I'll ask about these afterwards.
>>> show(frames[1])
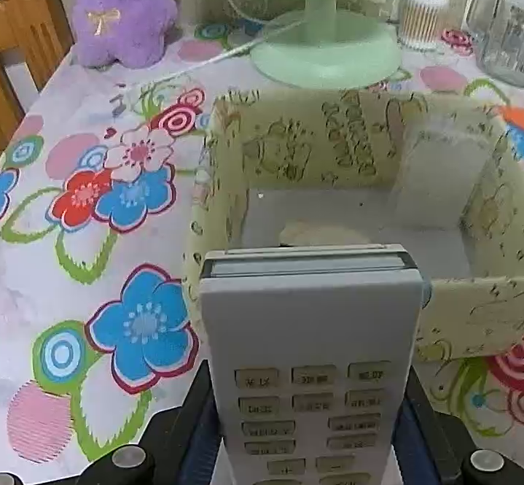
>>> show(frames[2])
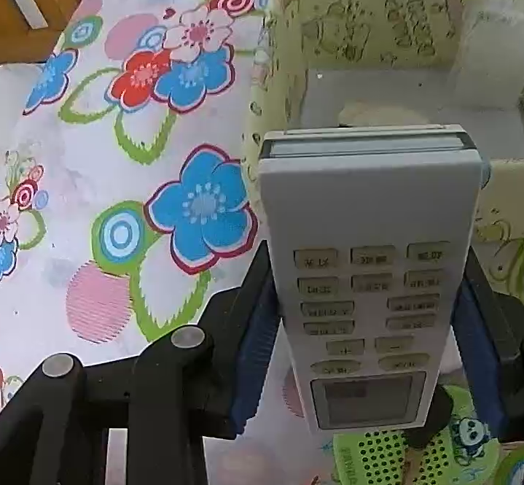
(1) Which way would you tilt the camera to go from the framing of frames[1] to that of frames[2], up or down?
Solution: down
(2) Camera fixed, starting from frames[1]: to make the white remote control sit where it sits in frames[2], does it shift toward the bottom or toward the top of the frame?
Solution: toward the top
